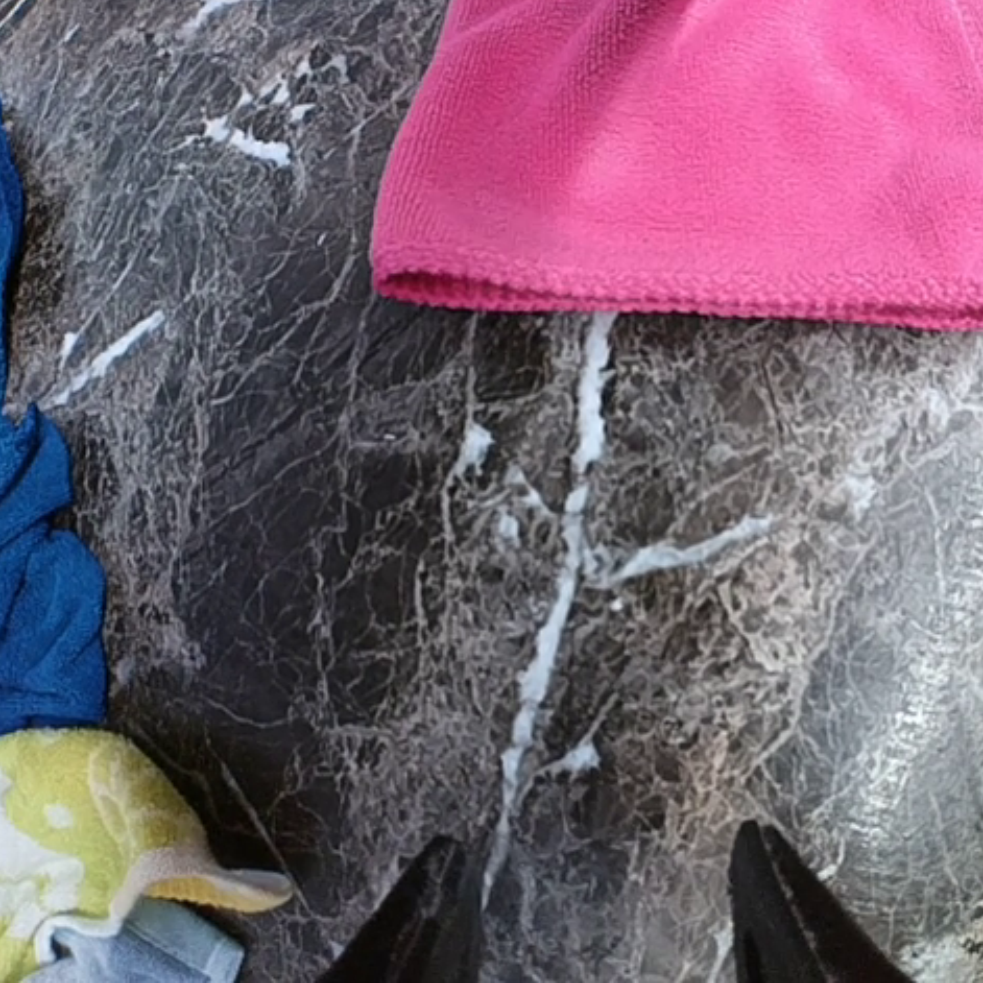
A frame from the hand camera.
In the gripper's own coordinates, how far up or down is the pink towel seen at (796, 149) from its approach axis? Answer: It's 97 mm up in the gripper's frame.
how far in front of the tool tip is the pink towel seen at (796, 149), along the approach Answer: Around 90 mm forward.
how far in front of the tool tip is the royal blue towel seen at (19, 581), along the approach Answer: Around 64 mm forward.
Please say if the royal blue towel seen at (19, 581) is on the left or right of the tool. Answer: My answer: left.
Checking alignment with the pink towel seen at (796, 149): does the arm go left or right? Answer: My answer: right.
